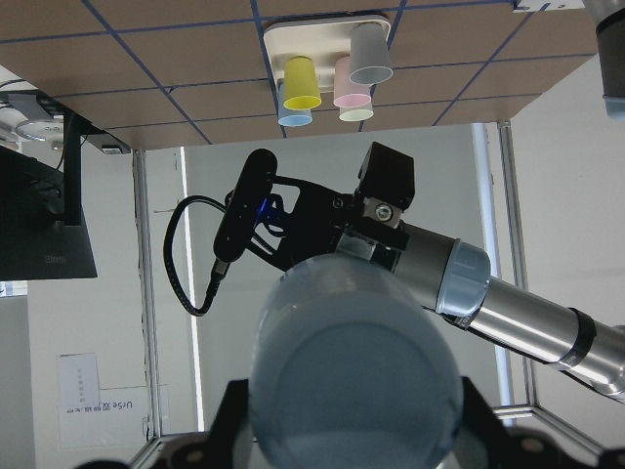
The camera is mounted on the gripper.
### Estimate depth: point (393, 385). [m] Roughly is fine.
Point (393, 385) sits about 0.13 m away.

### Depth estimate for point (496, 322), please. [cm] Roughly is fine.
Maybe 54 cm.

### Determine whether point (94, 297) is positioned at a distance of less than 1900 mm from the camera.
no

